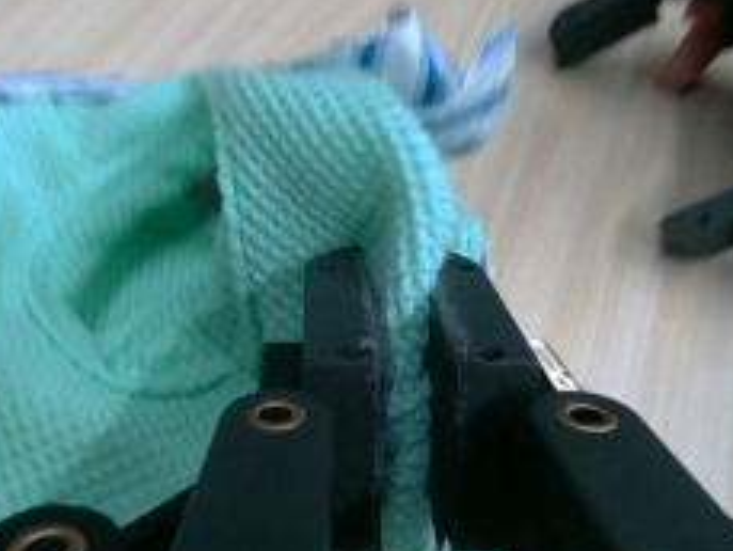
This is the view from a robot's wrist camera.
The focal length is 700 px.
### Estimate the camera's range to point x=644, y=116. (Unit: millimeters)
~270 millimeters

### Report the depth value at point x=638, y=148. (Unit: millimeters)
~257 millimeters

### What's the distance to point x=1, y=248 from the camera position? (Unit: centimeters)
~13.5 centimeters

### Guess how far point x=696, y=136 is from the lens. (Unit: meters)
~0.273 meters

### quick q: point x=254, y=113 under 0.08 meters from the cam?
No

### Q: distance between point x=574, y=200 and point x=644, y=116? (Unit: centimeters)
~6.7 centimeters

